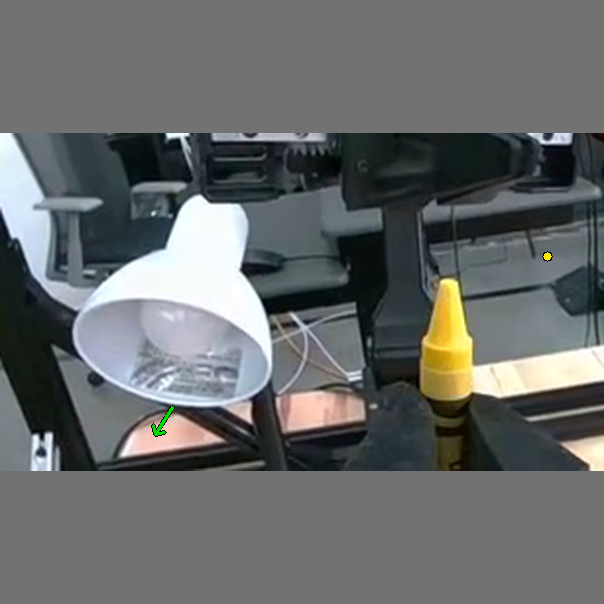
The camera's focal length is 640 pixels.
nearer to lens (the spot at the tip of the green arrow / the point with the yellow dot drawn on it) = spot at the tip of the green arrow
